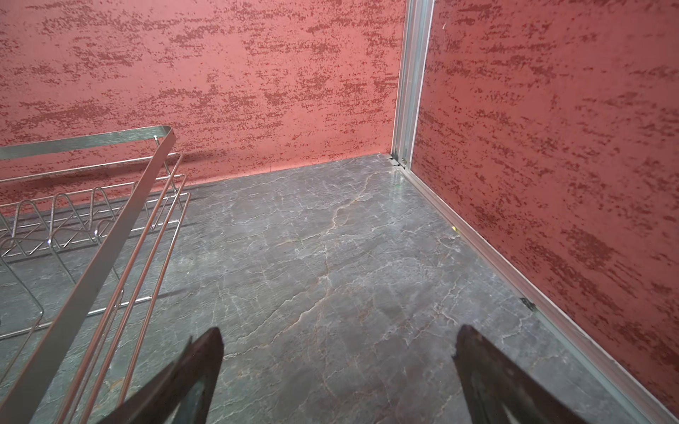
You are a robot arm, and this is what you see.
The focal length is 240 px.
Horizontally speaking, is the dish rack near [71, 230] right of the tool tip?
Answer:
no
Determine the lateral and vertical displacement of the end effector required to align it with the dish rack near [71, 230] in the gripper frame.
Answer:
left 370 millimeters / down 87 millimeters
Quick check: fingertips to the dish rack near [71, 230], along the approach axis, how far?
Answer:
217 millimeters
